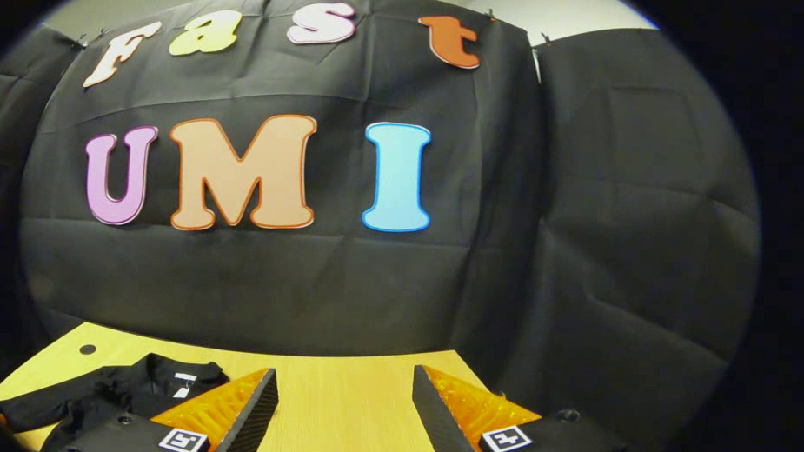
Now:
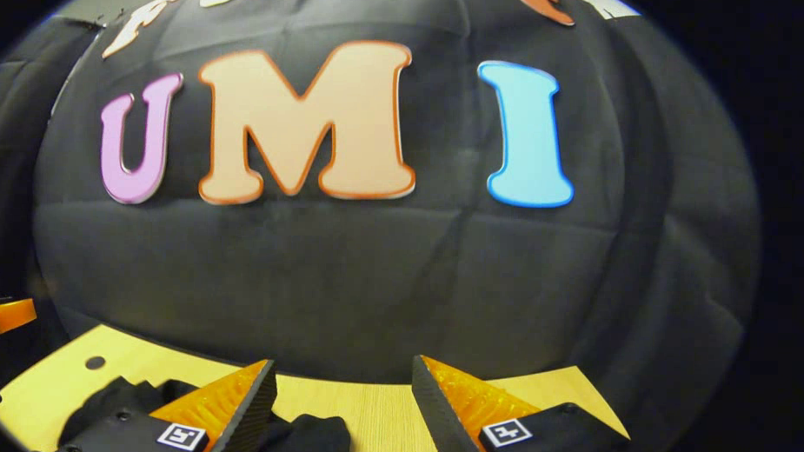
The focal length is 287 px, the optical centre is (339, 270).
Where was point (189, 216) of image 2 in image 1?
[161, 237]
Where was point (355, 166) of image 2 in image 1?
[273, 208]
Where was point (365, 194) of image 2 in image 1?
[280, 226]
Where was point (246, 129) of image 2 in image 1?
[203, 180]
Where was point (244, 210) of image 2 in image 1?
[201, 235]
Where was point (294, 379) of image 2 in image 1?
[236, 353]
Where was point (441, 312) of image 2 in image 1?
[333, 305]
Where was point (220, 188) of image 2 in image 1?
[185, 219]
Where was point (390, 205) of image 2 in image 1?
[297, 232]
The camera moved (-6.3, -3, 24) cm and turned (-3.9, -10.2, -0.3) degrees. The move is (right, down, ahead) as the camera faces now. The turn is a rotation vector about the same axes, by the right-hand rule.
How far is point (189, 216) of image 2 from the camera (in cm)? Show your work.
Same point in image 1: (161, 237)
Lens distortion: too large to triangulate
Depth by eye: about 43.7 cm
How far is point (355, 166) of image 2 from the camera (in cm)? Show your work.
Same point in image 1: (273, 208)
Lens distortion: too large to triangulate
Depth by eye: about 39.5 cm
